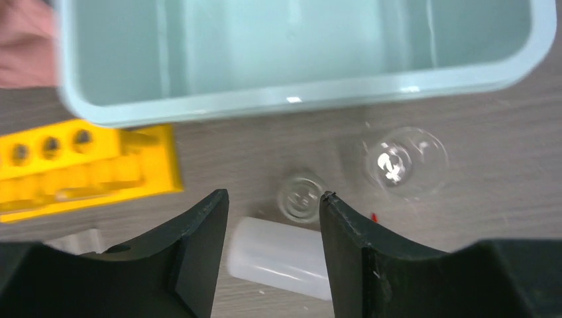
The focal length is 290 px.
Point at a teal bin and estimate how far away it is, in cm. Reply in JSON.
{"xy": [168, 59], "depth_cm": 30.5}
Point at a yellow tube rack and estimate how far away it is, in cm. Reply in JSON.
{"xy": [52, 167], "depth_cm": 24.6}
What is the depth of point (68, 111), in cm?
34.7
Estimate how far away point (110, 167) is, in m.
0.322
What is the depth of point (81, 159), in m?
0.242
